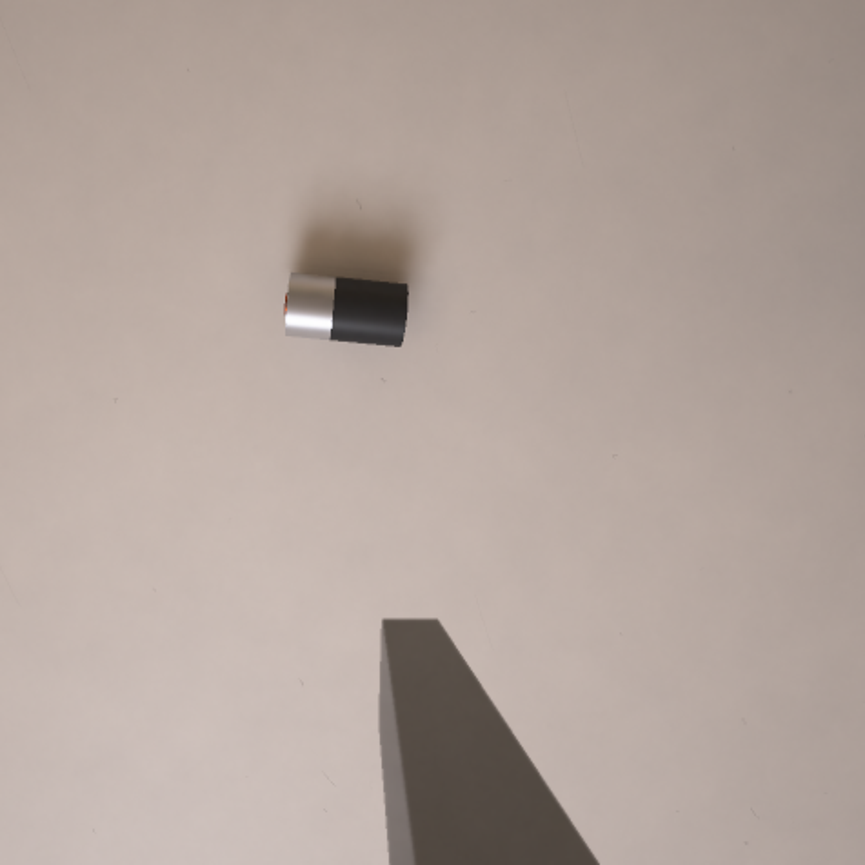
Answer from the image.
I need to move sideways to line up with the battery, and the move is 3.6 centimeters to the right.
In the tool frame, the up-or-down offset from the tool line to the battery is 1.1 centimeters up.
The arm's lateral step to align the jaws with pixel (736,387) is 25.9 centimeters to the right.
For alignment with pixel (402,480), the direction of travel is right.
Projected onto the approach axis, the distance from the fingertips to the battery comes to 30.0 centimeters.
